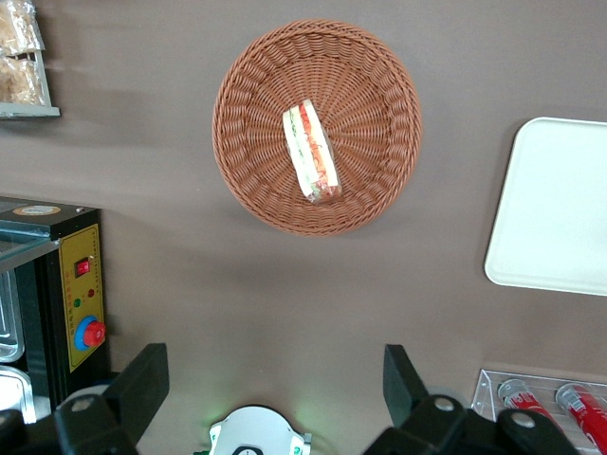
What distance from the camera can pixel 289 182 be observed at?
579mm

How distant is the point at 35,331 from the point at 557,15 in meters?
0.854

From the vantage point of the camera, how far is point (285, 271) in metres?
0.633

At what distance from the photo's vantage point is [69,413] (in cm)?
10.0

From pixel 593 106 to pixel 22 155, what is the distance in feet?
2.906

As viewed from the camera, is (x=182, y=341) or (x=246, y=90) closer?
(x=246, y=90)

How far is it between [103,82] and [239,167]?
0.249m

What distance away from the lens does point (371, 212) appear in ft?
1.766

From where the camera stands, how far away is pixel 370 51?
19.36 inches

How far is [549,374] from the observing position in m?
0.652

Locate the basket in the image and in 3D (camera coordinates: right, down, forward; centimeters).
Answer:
(246, 122), at (-9.1, -16.6, 55.6)

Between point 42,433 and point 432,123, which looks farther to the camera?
point 432,123

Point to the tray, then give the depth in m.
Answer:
[560, 208], 0.566 m

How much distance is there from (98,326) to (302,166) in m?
0.463

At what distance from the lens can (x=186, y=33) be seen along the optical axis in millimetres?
534

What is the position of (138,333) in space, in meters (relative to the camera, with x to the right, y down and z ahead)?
(-0.316, 0.191, 0.692)

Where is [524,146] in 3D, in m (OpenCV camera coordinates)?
(0.324, -0.128, 0.543)

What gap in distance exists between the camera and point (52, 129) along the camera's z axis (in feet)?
1.937

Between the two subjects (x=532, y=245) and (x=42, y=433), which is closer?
(x=42, y=433)

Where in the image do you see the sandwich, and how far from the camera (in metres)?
(311,153), 0.484 metres
